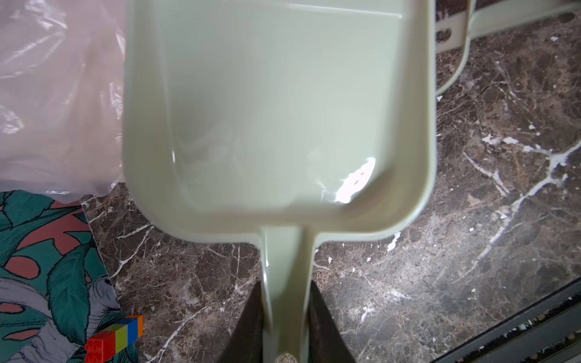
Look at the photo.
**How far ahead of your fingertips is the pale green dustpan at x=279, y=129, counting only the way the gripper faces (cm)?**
2.3 centimetres

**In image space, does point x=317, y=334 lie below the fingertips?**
Yes

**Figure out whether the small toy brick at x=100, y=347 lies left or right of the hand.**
Left

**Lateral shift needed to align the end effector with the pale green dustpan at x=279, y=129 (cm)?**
0.1 centimetres to the left

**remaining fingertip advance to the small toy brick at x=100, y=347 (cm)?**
10.9 centimetres

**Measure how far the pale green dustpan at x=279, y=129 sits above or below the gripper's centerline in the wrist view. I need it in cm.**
6.6 centimetres up

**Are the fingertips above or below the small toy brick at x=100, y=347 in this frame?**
Above

